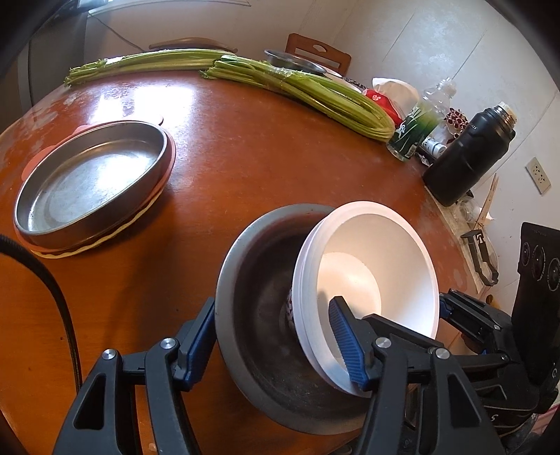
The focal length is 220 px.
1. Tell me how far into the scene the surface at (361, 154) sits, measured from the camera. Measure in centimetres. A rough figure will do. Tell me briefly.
The surface at (361, 154) sits 32 cm from the camera.
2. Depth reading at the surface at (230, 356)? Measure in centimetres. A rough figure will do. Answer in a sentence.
The range from the camera to the surface at (230, 356) is 8 cm.
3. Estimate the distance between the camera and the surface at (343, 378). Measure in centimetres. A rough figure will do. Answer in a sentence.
Relative to the camera, the surface at (343, 378) sits at a depth of 7 cm.
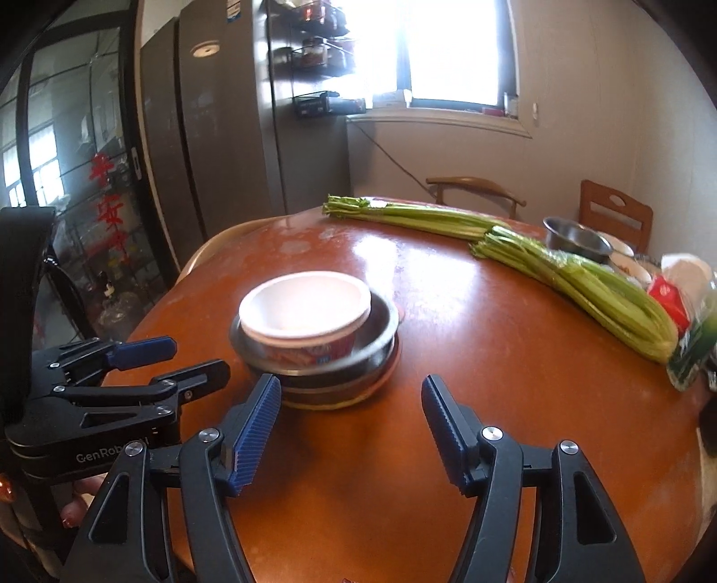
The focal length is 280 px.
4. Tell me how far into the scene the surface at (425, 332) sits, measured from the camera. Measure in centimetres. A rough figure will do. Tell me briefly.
The surface at (425, 332) sits 31 cm from the camera.
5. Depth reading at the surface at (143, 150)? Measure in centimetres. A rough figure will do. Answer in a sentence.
The range from the camera to the surface at (143, 150) is 102 cm.
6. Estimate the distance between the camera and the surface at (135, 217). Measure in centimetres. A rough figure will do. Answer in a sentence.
Relative to the camera, the surface at (135, 217) sits at a depth of 122 cm.
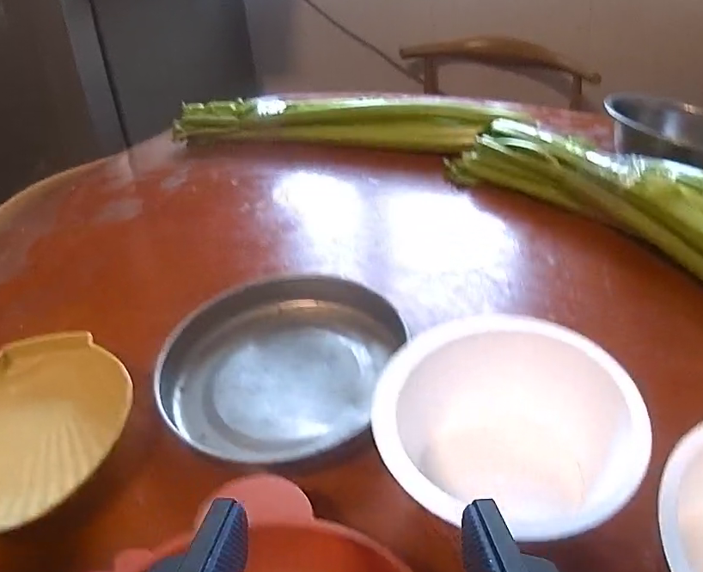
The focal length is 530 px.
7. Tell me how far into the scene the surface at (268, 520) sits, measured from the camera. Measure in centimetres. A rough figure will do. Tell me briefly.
The surface at (268, 520) sits 18 cm from the camera.
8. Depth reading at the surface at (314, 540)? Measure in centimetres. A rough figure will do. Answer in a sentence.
The range from the camera to the surface at (314, 540) is 18 cm.
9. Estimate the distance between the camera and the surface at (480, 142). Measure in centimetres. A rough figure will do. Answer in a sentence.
Relative to the camera, the surface at (480, 142) sits at a depth of 46 cm.
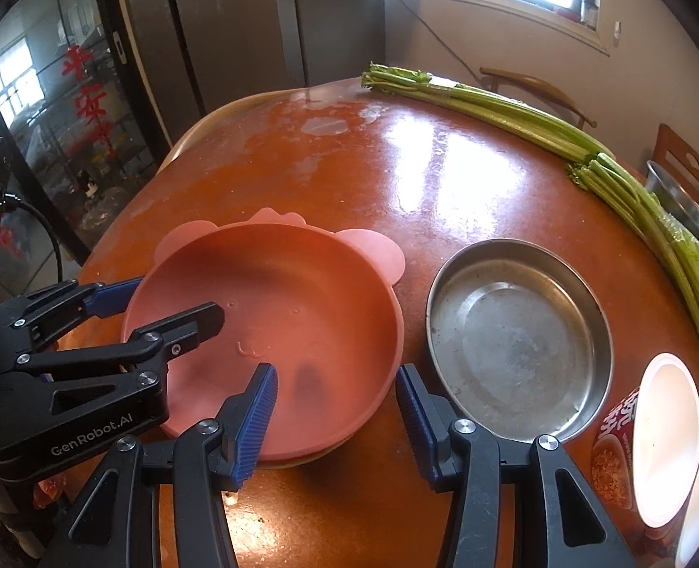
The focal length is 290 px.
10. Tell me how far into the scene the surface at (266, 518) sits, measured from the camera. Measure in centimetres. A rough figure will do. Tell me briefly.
The surface at (266, 518) sits 11 cm from the camera.
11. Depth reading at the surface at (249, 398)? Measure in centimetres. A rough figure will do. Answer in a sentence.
The range from the camera to the surface at (249, 398) is 9 cm.
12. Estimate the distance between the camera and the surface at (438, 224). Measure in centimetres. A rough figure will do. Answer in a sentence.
Relative to the camera, the surface at (438, 224) sits at a depth of 22 cm.
